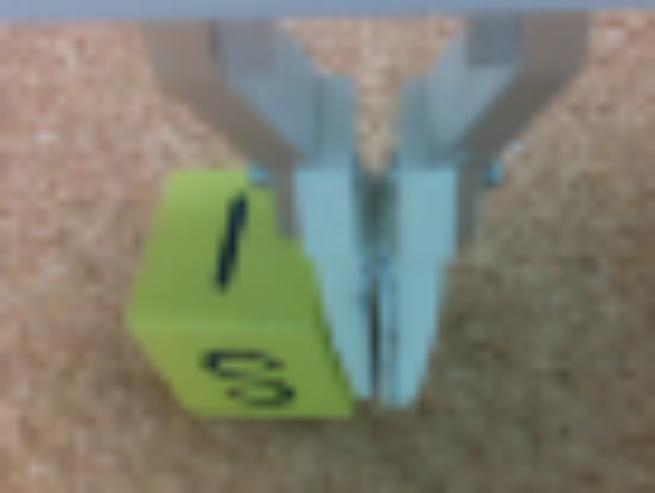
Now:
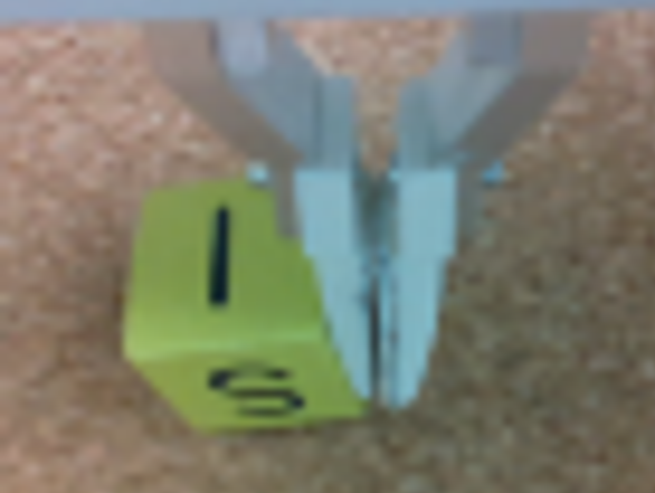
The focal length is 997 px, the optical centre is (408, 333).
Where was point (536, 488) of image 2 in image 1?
[160, 478]
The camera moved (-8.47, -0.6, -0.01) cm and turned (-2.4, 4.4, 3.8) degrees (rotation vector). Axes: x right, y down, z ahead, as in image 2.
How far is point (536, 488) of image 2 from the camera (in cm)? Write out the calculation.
Match in image 1: (160, 478)
Lens distortion: small
Without the rotation = (160, 478) rotated by (2.4, -4.4, -3.8) degrees = (88, 457)
Parallax in x = 88 - 536 = -448 px
Pixels from centre = 88 - 408 = -320 px
Depth = (focal length * move right - pixels from centre * move ahead) / parallax = (997 * (-8.47) - (-320) * (-0.01)) / (-448) = (-8444.59 - 3.2) / (-448) = -8447.79 / (-448) = 18.9 cm
